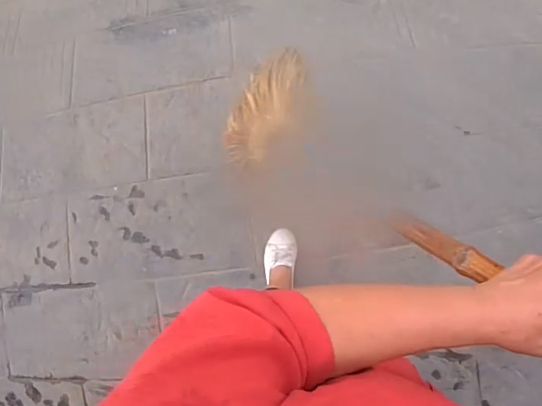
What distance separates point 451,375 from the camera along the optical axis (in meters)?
1.282

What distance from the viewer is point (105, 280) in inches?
56.72

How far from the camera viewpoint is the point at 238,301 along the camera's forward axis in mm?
340

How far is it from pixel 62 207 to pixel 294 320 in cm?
136.4

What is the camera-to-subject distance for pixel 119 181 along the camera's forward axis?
4.905ft

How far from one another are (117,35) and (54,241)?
2.498 feet

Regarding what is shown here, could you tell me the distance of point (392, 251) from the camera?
4.366ft

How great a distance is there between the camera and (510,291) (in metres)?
0.353

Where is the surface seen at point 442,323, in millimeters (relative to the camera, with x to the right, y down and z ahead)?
(136, 98, 355)

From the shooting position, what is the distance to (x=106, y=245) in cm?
146.7

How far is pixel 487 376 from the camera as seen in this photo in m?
1.255

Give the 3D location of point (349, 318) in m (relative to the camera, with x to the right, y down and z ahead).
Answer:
(0.059, 0.090, 0.357)

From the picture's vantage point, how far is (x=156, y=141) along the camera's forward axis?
1.503 m

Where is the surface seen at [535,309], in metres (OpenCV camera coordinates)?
(0.213, 0.090, 0.337)
